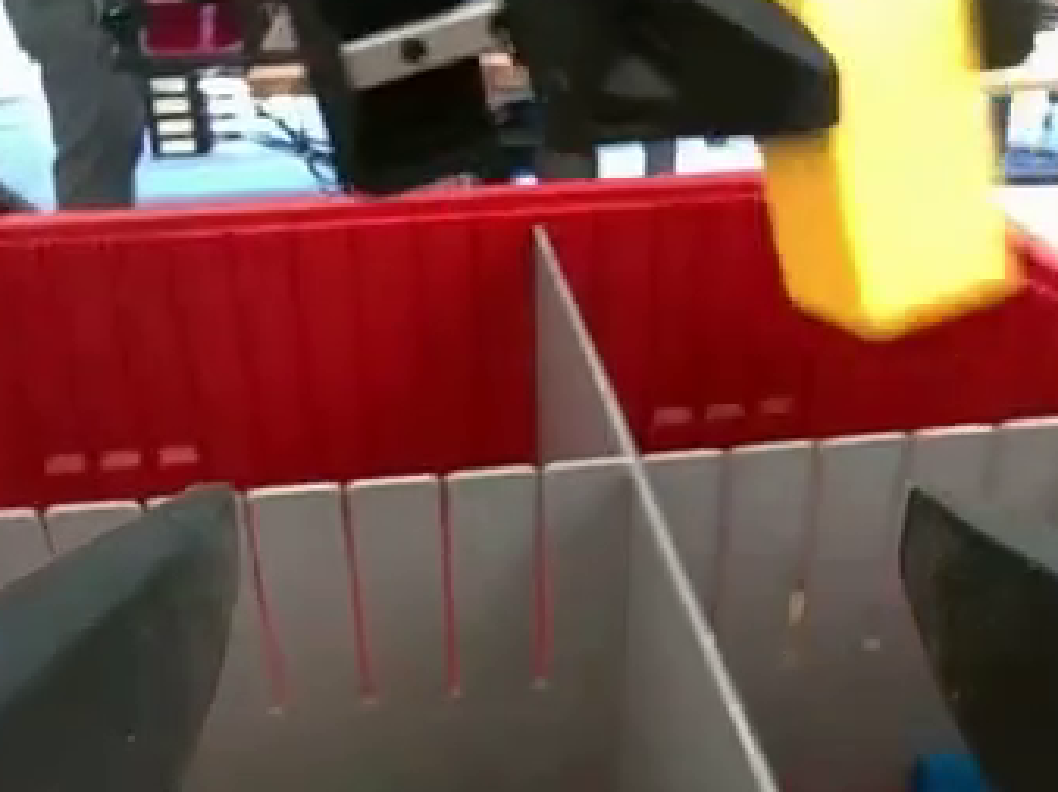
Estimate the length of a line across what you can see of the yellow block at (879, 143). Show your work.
Physical size ≈ 3.9 cm
Edge pixels: (766, 159), (989, 128)
Apparent size = √((989 - 766)² + (159 - 128)²) = 225 px
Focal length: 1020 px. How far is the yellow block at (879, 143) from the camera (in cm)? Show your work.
Depth = focal length · physical size / apparent size = 1020 · 3.9 / 225 = 17.7 cm
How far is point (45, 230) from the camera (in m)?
0.511
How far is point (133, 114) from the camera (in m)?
2.270
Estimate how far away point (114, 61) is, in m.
2.129
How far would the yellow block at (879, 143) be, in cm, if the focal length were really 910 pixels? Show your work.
Depth = focal length · physical size / apparent size = 910 · 3.9 / 225 = 15.8 cm
